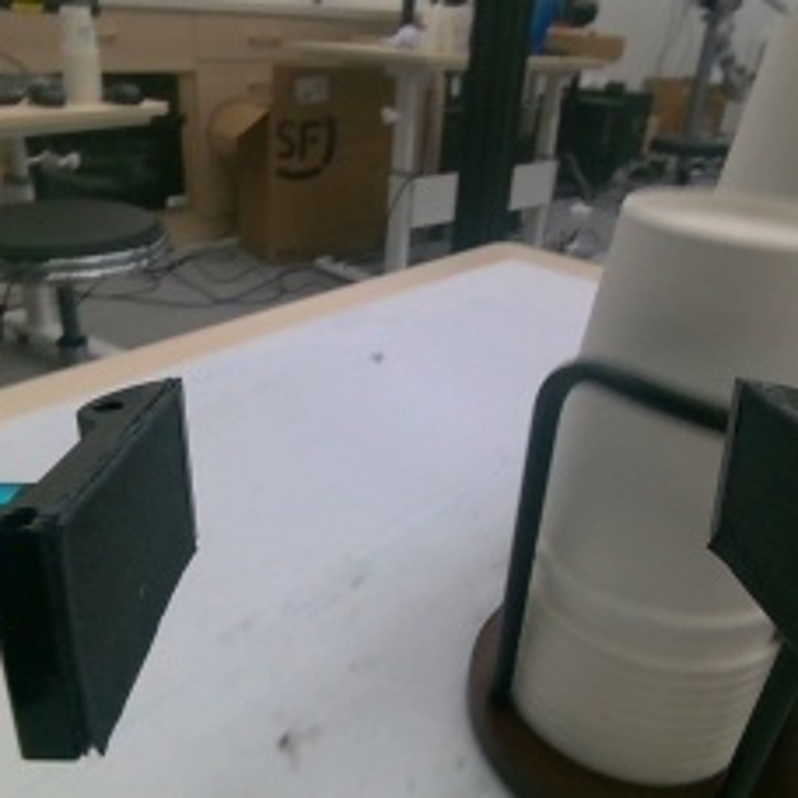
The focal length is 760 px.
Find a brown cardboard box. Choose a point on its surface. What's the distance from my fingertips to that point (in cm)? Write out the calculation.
Where the fingertips would meet: at (453, 470), depth: about 11.4 cm
Brown cardboard box: at (313, 141), depth: about 252.1 cm
Ahead = object depth - fingertip depth = 252.1 - 11.4 = 240.7 cm
Right of the fingertips: about -26.0 cm
Down from the fingertips: about -93.2 cm
Straight-line distance = sqrt(ahead^2 + right^2 + down^2) = sqrt(240.7^2 + (-26.0)^2 + (-93.2)^2) = 259.4 cm
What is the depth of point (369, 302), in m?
0.561
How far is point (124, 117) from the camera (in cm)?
149.5
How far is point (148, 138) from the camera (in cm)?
261.8
